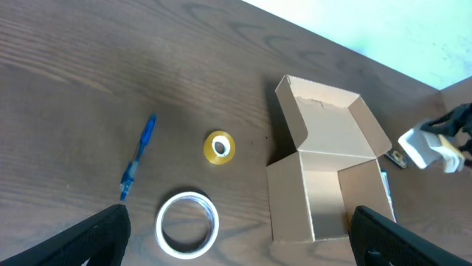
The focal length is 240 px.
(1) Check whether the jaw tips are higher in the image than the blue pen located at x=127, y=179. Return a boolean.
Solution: false
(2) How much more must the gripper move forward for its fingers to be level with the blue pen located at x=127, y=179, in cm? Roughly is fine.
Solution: roughly 21 centimeters
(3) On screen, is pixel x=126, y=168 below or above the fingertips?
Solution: above
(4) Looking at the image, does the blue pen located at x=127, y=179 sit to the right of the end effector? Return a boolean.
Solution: false
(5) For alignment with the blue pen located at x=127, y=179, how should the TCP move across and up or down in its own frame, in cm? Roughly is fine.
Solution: left 16 centimeters, down 14 centimeters
